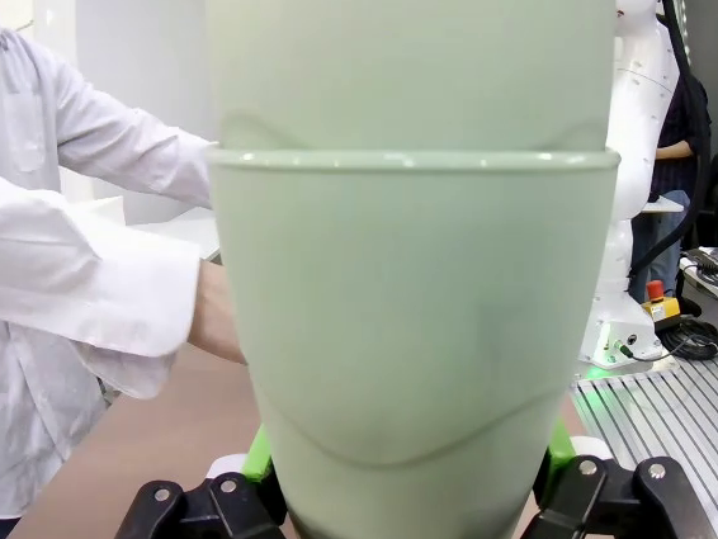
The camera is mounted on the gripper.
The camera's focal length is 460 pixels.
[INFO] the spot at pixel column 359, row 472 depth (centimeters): 8.0
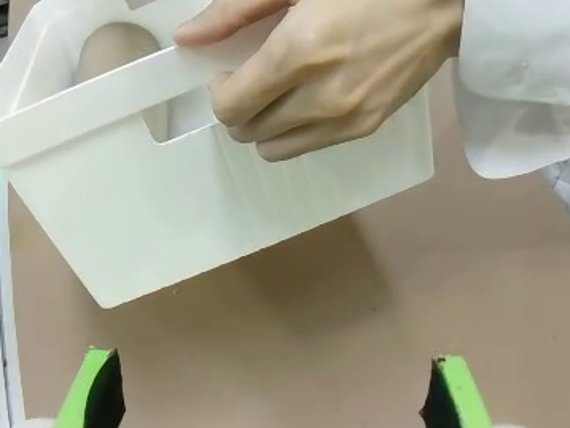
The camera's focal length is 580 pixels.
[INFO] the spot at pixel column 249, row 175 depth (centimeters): 34.8
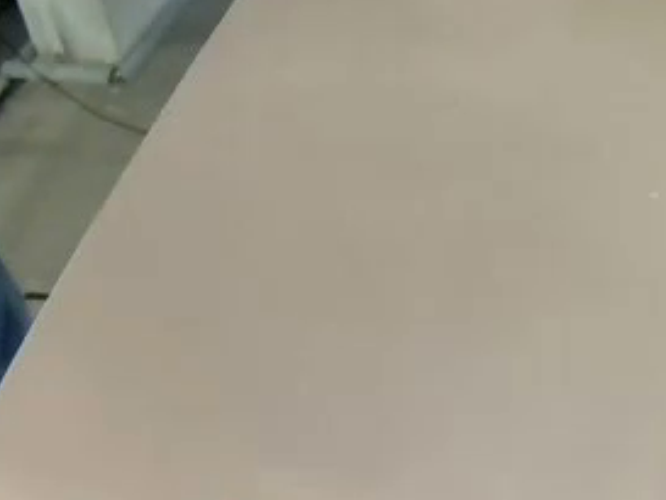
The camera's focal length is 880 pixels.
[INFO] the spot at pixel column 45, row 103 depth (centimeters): 235.9
